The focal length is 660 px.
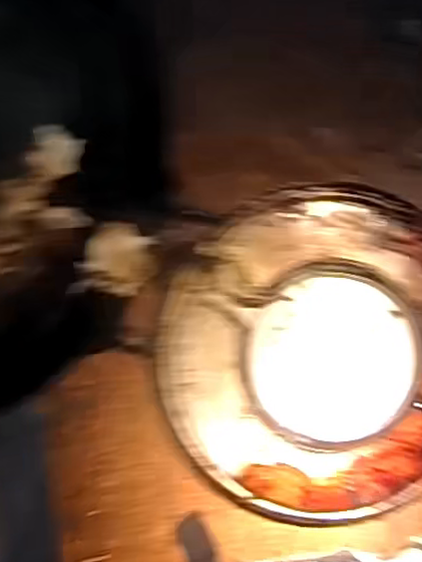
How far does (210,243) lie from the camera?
1.979ft

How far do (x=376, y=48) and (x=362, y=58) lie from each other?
0.054 ft

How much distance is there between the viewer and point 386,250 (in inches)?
22.73

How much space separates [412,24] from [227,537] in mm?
527

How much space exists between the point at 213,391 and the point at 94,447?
0.155 meters

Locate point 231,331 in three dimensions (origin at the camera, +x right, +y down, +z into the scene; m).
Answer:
(0.021, 0.045, 0.582)

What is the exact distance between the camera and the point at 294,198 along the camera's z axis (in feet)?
1.978

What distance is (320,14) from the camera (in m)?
0.668

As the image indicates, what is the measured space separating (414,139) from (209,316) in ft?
0.876

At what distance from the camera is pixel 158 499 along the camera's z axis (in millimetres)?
643

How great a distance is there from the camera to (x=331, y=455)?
57.0 cm

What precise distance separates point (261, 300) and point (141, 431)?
188mm

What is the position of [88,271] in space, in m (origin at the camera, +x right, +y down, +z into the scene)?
(-0.104, -0.006, 0.603)

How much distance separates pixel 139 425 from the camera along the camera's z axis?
2.155ft

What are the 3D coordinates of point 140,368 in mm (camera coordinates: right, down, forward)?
(-65, 85, 643)

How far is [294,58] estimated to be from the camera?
2.237 feet

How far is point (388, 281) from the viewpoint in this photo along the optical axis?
0.571 meters
